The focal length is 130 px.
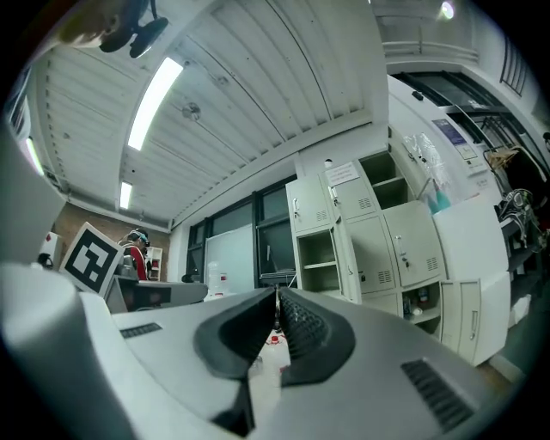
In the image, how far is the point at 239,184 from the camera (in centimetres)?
223.9

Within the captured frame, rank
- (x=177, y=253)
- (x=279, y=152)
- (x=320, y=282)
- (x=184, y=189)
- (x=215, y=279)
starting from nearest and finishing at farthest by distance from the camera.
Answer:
(x=320, y=282), (x=215, y=279), (x=279, y=152), (x=184, y=189), (x=177, y=253)

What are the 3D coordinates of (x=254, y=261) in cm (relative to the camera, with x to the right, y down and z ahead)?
(-32.4, 59.9, 185.8)

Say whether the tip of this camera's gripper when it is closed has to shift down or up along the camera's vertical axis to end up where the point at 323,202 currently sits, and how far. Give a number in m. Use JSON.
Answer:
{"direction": "up", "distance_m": 0.185}

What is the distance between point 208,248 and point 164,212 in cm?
200.2

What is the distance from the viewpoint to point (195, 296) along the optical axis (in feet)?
0.488

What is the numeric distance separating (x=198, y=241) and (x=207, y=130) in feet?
9.182

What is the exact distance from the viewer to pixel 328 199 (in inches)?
33.64

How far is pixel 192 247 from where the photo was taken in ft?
10.170

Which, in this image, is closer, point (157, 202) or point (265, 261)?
point (265, 261)

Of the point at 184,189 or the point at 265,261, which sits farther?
the point at 184,189

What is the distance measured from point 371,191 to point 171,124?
7.660 ft

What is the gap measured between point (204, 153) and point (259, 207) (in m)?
1.307

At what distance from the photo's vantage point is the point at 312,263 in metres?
1.148

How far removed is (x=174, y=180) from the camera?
214.2cm

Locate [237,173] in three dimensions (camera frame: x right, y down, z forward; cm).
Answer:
(-71.5, -88.2, 223.8)

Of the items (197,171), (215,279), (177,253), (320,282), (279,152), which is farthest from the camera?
(177,253)

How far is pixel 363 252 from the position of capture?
0.651 meters

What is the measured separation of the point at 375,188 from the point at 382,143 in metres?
0.948

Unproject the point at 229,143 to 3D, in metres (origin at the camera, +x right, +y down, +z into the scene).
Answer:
(-0.709, -1.153, 1.699)

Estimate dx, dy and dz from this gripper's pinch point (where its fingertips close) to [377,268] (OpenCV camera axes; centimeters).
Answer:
(56.0, 20.6, 47.5)

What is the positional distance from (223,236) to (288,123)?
236.6 cm

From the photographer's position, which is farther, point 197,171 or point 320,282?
point 197,171

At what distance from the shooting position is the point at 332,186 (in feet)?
2.833

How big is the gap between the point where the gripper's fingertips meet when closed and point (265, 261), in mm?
1934

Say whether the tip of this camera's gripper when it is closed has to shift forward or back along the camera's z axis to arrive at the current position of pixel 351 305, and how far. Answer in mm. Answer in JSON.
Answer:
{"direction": "back", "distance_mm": 38}

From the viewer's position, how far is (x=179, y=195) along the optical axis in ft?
8.557
